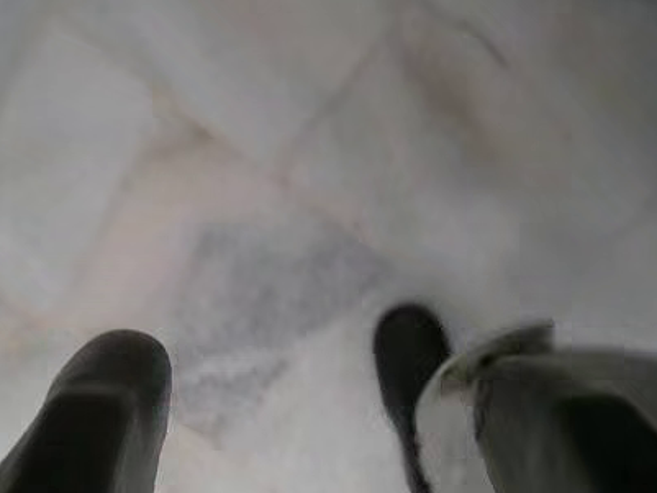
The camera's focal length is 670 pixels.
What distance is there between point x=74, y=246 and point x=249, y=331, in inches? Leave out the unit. 7.5
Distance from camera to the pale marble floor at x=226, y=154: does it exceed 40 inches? No.
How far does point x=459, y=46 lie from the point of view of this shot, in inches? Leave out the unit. 24.7
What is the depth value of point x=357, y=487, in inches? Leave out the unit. 24.9
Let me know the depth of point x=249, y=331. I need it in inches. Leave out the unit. 24.9
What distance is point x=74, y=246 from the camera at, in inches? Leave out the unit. 25.0
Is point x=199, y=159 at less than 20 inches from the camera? No.
